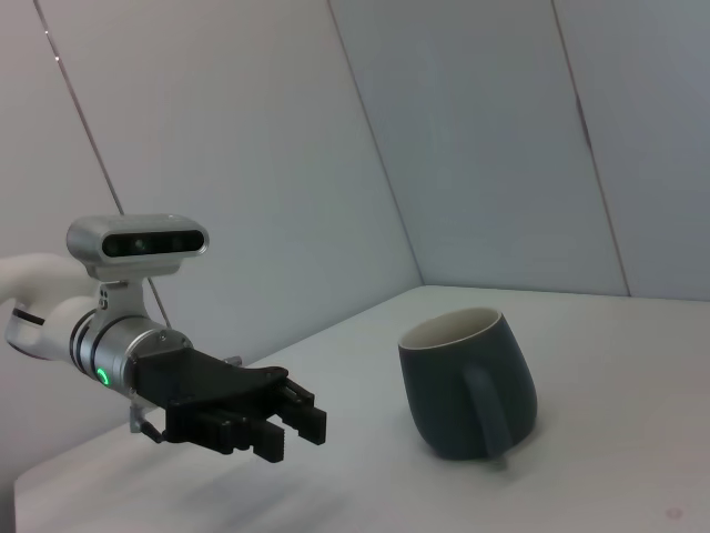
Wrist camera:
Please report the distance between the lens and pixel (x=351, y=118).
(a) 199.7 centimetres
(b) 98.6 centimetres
(b)

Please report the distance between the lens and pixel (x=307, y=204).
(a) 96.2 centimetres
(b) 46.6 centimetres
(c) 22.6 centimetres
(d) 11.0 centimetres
(a)

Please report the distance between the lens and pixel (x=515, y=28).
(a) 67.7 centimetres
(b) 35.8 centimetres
(a)

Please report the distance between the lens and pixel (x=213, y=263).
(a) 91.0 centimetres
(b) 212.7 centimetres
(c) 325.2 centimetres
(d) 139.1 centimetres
(a)

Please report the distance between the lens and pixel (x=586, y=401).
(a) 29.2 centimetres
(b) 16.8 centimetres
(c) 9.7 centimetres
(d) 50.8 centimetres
(d)

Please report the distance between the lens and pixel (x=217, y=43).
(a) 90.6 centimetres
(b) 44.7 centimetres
(a)

